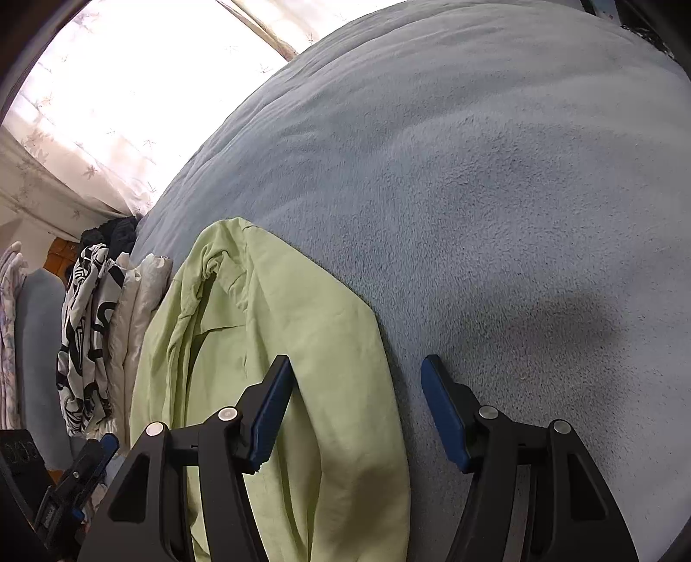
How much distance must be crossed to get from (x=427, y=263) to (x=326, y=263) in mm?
63

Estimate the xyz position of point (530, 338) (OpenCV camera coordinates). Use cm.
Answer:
(7.0, 1.8, 8.8)

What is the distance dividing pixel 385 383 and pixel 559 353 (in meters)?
0.07

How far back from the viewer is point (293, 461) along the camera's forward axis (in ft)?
0.37

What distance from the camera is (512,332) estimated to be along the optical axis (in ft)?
0.30

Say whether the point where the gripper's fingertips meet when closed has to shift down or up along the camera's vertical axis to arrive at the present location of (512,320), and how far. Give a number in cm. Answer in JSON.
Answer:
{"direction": "up", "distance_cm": 2.5}

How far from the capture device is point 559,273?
0.279ft

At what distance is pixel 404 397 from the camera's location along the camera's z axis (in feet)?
0.37

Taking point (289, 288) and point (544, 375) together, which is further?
point (289, 288)

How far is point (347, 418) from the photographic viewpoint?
103 mm

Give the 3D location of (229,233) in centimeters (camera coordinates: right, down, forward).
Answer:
(-10.3, -4.9, 20.4)

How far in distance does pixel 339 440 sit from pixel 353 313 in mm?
60

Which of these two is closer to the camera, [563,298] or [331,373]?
[563,298]

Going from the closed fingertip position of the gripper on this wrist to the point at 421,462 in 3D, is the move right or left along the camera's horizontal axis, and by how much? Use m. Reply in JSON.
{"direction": "right", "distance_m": 0.028}

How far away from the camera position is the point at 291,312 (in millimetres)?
141

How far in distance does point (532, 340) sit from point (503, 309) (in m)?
0.02

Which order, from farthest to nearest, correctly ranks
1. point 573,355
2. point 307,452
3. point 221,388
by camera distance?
point 221,388 → point 307,452 → point 573,355

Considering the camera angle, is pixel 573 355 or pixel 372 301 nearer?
pixel 573 355

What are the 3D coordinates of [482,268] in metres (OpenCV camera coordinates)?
(0.055, -0.010, 0.106)

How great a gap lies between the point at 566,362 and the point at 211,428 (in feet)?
0.42

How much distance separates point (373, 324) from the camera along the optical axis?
0.12 meters

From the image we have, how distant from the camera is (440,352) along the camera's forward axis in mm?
108

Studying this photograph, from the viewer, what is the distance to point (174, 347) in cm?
18.5

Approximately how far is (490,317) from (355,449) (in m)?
0.08

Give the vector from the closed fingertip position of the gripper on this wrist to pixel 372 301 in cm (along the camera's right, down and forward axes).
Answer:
(0.8, -3.2, 0.5)

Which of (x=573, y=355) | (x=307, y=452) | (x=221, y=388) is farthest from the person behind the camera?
(x=221, y=388)

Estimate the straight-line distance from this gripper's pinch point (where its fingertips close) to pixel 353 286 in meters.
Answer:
0.04
